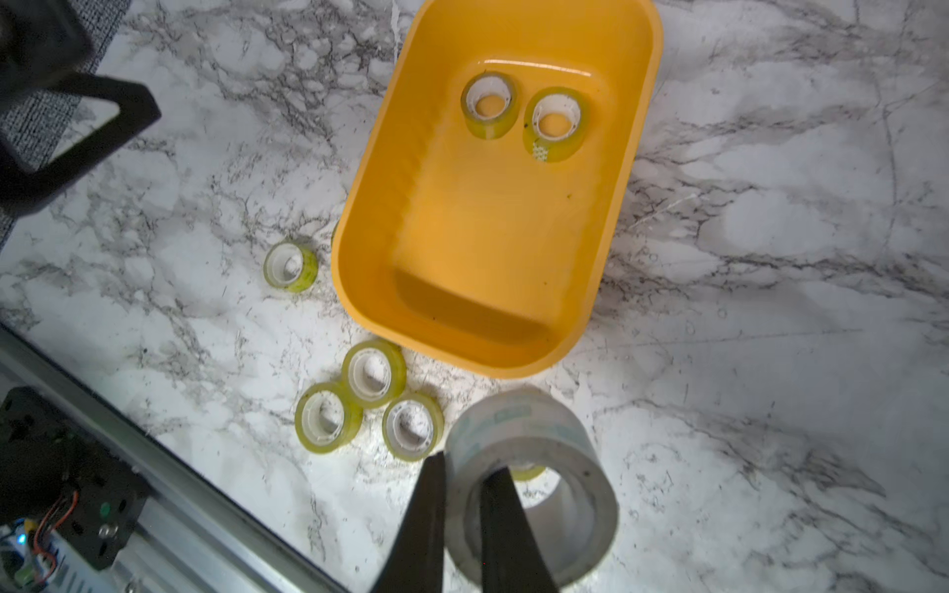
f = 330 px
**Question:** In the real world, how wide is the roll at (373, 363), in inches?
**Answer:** I'd put it at 1.9 inches.

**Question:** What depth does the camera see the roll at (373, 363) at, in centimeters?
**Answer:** That's 26.9 centimeters.

